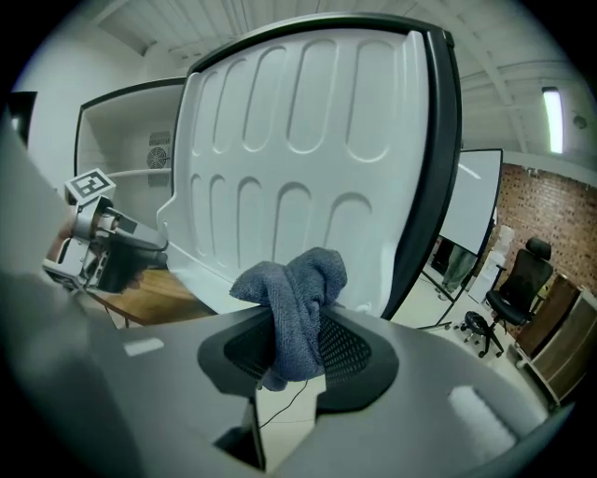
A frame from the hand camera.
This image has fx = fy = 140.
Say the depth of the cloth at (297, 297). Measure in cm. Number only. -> 9.5
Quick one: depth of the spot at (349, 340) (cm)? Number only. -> 6.6
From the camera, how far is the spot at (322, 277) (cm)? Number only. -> 10.2
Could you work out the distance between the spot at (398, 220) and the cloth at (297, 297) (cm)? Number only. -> 9.9
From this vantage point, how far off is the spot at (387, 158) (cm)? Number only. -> 10.4
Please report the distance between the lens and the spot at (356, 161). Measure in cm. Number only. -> 11.4
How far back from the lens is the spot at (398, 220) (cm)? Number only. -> 10.0
